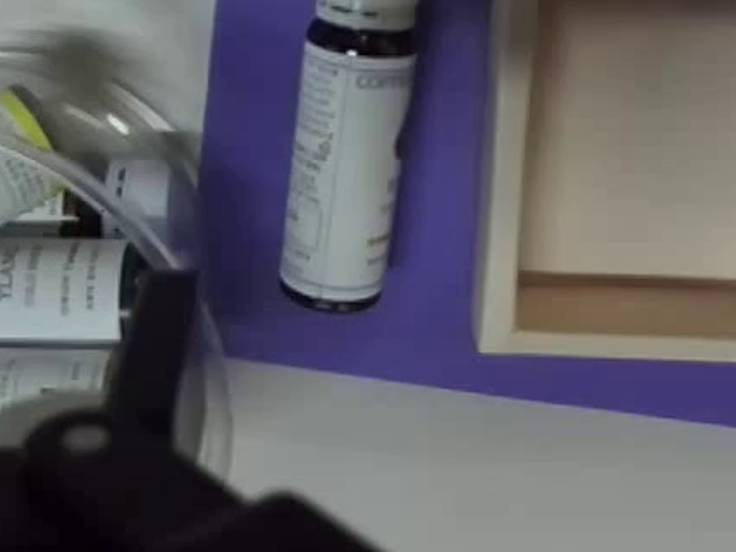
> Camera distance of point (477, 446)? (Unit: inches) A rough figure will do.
~13 in
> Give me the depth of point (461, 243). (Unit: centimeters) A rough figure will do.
~30 cm
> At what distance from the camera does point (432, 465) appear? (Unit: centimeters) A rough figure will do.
~32 cm
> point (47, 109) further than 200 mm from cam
Yes
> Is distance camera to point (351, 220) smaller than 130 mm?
No
